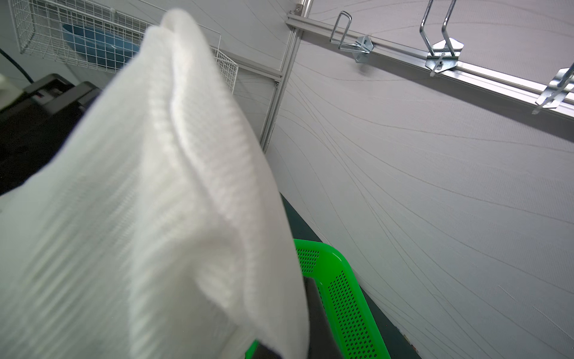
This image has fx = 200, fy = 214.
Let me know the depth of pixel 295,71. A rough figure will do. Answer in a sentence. The distance from the camera to pixel 295,71 is 0.80 m.
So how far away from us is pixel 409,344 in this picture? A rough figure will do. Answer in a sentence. Relative to the camera, pixel 409,344 sits at a depth of 0.54 m.
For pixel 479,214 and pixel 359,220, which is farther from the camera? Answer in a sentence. Of pixel 479,214 and pixel 359,220, the more distant from the viewpoint is pixel 359,220.
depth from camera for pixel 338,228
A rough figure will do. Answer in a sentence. The z-distance from the camera to pixel 338,228 is 0.67 m.
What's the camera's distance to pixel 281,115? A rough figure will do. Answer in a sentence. Pixel 281,115 has a depth from the camera of 0.86 m.
